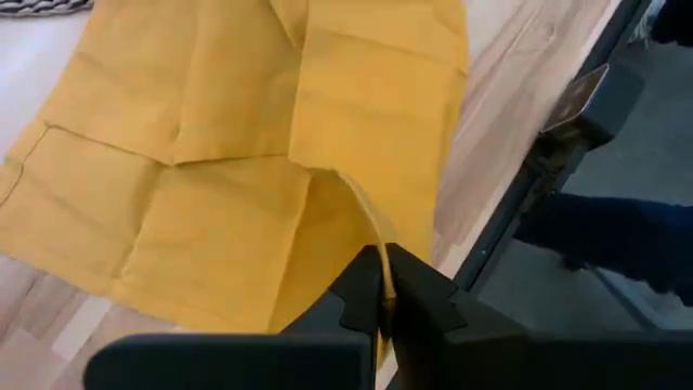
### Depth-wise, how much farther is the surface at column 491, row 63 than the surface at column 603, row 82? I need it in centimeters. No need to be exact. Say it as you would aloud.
Six centimetres

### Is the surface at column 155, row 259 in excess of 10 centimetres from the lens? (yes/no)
Yes

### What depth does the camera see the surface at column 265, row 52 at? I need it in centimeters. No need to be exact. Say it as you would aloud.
Twenty-six centimetres

